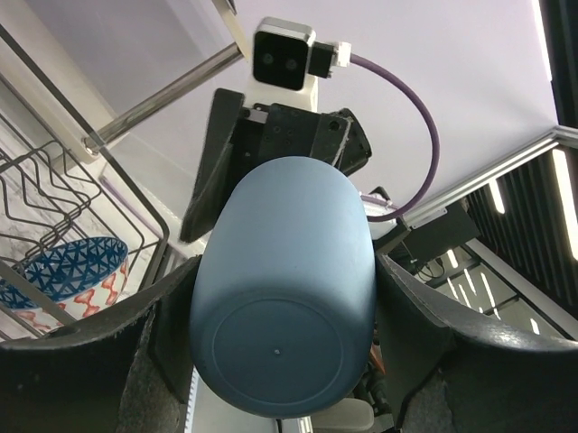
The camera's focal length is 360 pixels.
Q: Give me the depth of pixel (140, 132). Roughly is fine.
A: ~74cm
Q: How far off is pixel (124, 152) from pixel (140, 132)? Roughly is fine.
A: ~6cm
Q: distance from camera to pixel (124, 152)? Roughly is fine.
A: ~75cm
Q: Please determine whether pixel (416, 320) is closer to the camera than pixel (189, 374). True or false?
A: true
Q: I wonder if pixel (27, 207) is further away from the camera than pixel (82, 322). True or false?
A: true
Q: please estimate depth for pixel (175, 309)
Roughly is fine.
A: ~10cm
